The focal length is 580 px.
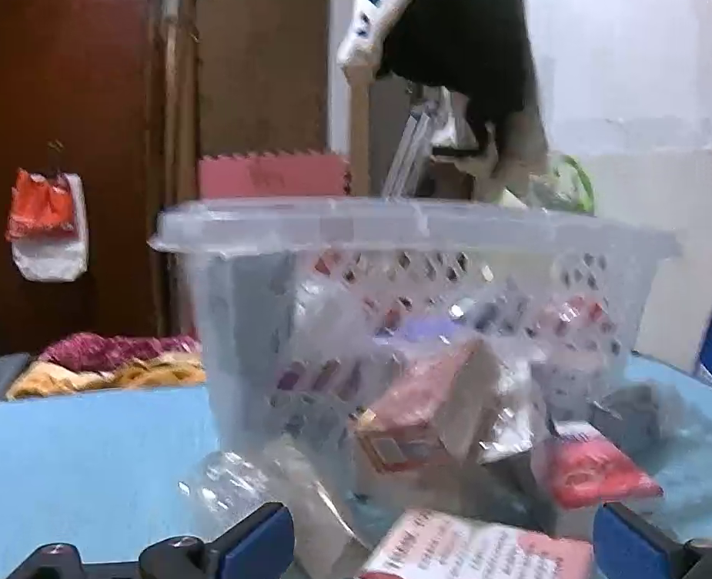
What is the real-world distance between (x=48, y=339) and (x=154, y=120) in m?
1.04

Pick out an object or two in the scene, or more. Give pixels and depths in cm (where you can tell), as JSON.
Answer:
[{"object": "clear plastic basket", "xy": [412, 227]}, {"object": "red-topped box", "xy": [596, 474], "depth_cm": 22.0}, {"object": "empty clear bottle", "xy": [227, 486]}, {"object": "dark wooden wardrobe", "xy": [58, 104], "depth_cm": 212.6}]

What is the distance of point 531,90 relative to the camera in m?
1.37

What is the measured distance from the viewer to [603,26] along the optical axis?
1.07 metres

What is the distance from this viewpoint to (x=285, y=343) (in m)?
0.26

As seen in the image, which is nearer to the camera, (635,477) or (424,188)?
(635,477)

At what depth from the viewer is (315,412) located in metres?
0.28

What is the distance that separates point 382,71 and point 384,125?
1588mm

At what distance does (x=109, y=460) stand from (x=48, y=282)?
89.91 inches

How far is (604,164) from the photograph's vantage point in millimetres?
1119

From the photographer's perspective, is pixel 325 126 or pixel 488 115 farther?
pixel 325 126

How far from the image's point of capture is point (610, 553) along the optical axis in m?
0.11

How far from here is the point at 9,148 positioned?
2.10 meters

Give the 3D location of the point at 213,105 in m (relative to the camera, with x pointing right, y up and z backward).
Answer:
(-0.735, 0.945, -2.764)

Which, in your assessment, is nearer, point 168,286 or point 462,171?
point 462,171

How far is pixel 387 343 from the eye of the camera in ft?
0.89

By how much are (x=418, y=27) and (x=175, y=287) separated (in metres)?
1.69

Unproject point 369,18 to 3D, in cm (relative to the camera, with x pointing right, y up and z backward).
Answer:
(1.0, 62.6, -122.2)
